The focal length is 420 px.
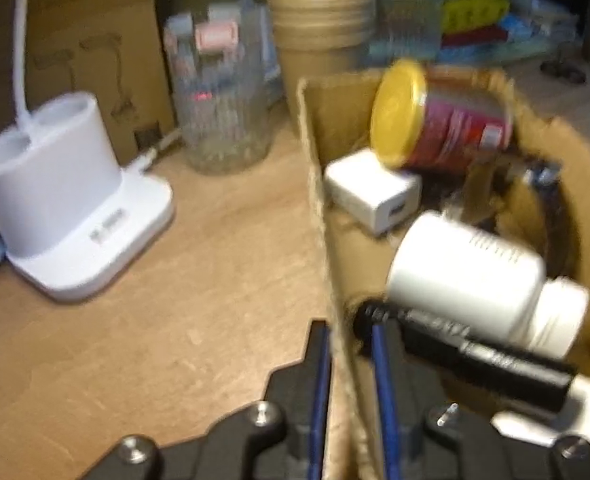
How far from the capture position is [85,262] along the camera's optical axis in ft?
0.684

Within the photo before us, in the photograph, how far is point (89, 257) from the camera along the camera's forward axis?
212mm

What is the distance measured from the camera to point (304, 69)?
0.256m

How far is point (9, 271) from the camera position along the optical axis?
0.223 metres

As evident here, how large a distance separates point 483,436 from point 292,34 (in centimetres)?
24.3

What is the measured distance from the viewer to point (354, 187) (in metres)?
0.212

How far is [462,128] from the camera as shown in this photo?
7.47 inches

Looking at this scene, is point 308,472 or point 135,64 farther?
point 135,64

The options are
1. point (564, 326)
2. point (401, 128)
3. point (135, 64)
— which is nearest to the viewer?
point (564, 326)

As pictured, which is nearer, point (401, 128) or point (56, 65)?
point (401, 128)

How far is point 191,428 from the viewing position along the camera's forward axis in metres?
0.152

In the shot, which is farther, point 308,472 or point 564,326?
point 564,326

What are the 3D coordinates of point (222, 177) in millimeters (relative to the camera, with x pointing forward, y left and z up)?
(279, 50, 42)

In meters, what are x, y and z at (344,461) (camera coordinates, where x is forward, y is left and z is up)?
(0.137, -0.016, -0.081)

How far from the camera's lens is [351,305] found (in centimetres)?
18.9

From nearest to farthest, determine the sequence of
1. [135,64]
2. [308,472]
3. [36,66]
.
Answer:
[308,472] → [36,66] → [135,64]

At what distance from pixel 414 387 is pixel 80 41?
27.5cm

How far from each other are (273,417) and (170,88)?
27.1 cm

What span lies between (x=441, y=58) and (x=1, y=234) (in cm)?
44.6

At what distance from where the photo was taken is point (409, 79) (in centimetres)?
19.0

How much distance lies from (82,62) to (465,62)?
0.386 meters

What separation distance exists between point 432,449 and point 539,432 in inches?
2.73

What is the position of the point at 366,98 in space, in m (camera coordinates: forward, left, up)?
(0.235, -0.041, 0.083)
